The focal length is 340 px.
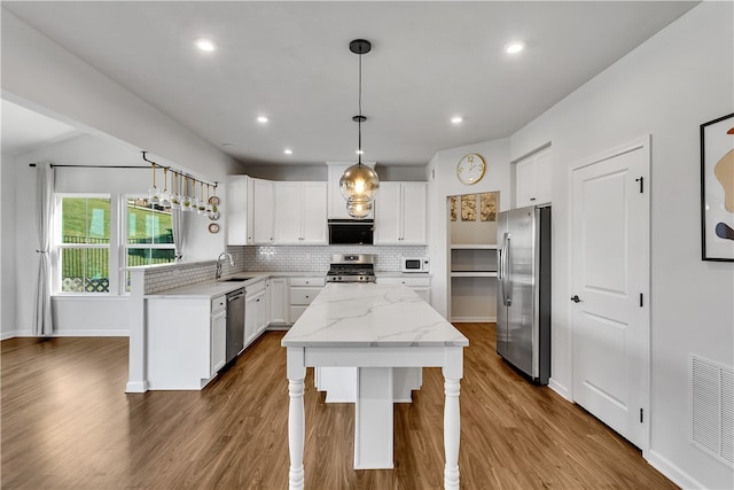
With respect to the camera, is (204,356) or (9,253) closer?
(204,356)

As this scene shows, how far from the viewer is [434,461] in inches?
85.4

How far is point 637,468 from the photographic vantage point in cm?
212

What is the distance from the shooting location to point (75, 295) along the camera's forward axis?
5.08 meters

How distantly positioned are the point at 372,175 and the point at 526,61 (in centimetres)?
138

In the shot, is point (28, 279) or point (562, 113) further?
point (28, 279)

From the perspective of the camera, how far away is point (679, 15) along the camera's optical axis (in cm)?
197

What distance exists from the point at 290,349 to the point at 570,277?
255 centimetres

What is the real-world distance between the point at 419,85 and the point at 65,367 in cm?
471

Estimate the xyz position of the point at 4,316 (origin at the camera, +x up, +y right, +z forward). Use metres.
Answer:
(-1.00, -5.09, 4.82)

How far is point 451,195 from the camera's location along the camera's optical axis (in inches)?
196

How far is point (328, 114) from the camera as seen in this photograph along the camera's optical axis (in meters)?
3.56

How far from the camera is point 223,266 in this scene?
509 cm

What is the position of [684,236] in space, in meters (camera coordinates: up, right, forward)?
(0.05, 1.83, 1.99)

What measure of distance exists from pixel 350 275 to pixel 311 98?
3015 millimetres

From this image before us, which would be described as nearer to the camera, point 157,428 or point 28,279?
point 157,428

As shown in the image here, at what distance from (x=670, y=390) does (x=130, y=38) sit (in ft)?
13.2

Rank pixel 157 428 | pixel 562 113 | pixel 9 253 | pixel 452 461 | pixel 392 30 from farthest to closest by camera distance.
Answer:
pixel 9 253
pixel 562 113
pixel 157 428
pixel 392 30
pixel 452 461

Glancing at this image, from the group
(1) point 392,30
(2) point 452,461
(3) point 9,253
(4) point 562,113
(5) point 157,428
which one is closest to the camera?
(2) point 452,461

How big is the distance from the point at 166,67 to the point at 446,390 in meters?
2.95

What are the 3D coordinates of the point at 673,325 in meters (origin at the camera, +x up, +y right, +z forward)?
(-0.48, 1.83, 2.05)

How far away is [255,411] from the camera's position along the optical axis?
111 inches

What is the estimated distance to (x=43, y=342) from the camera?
4719 millimetres
